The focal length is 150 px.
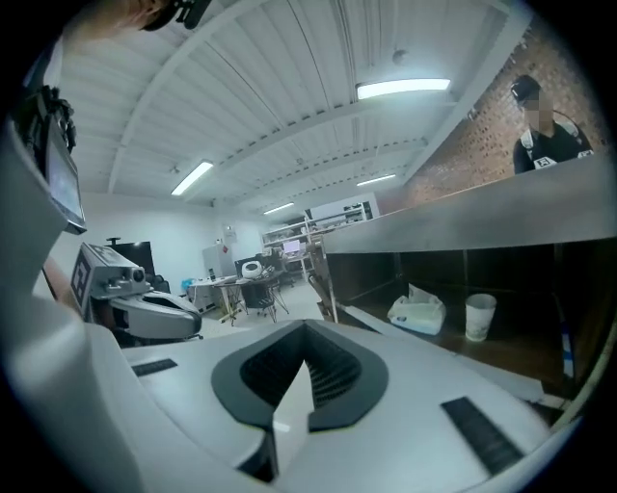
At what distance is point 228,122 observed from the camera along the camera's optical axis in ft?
4.55

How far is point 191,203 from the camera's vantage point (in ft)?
9.34

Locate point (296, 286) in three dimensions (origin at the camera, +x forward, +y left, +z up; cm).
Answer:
(352.1, 27.3, -100.5)

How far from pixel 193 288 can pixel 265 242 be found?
250.5cm

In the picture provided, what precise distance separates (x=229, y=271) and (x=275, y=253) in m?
1.16

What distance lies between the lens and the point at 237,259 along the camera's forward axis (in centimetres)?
377.2

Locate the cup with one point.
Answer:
(479,317)

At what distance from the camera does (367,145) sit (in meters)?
2.51

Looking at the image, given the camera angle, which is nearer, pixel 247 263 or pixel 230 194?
pixel 247 263

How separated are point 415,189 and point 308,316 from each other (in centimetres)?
411.0

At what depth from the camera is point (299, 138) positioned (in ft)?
6.63

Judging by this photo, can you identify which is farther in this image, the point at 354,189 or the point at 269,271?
the point at 354,189

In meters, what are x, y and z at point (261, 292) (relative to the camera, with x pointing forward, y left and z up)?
(2.622, 0.865, -0.879)

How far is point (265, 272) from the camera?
196.4cm

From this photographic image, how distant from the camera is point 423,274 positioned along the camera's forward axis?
569 millimetres

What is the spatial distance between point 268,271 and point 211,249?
183.9 cm

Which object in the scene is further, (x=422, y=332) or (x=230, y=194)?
(x=230, y=194)

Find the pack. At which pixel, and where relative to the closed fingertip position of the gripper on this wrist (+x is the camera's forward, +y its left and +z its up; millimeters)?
(416,313), offset (196, -287, -120)

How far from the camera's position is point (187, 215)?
8.998ft
